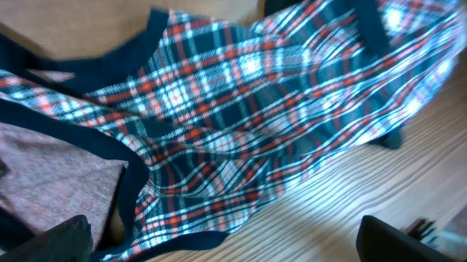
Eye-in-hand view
Measured left/right from the fingertips, the hem at (206,240) sits 2 cm to the left.
The hem at (206,240) lies ahead of the gripper tips, along the gripper axis, by 14 cm.
